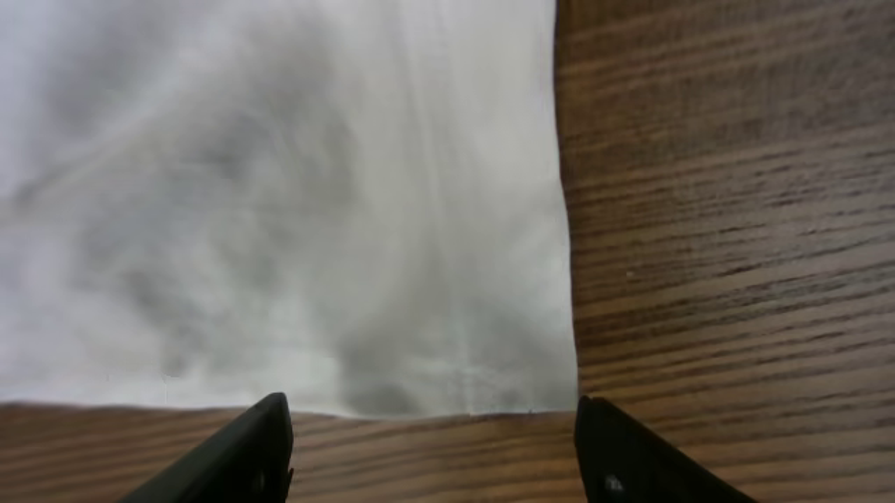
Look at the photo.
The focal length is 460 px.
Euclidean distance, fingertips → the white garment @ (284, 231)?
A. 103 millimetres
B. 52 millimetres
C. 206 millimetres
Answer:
B.
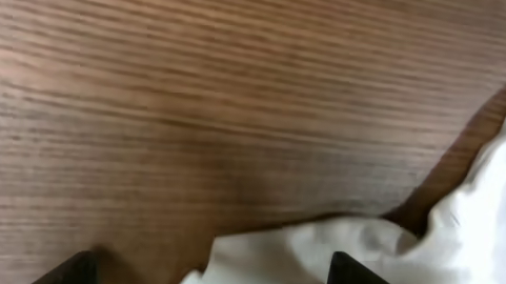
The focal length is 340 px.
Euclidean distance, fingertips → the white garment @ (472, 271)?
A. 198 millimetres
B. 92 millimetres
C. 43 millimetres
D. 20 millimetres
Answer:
B.
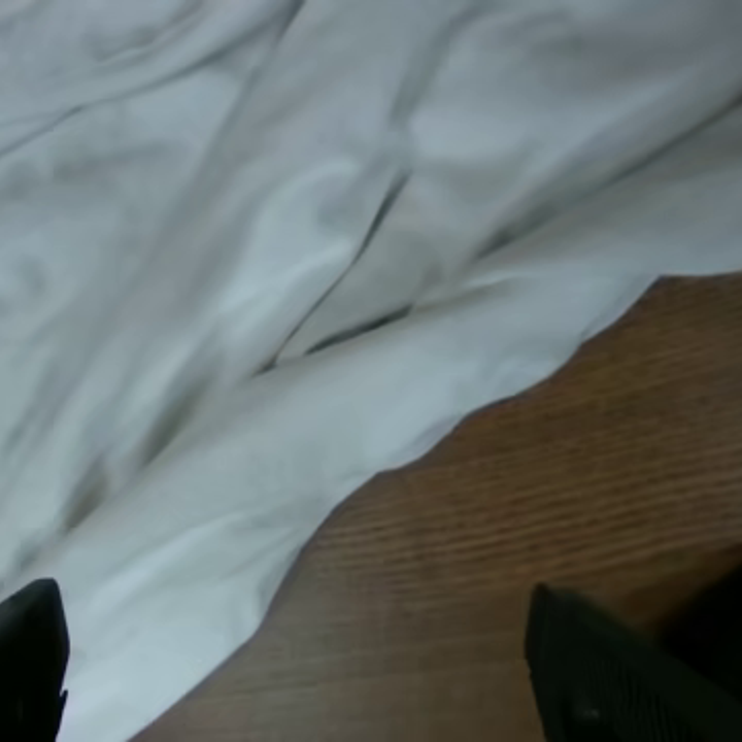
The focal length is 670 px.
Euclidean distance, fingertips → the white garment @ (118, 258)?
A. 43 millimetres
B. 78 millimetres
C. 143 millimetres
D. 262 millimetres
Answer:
C.
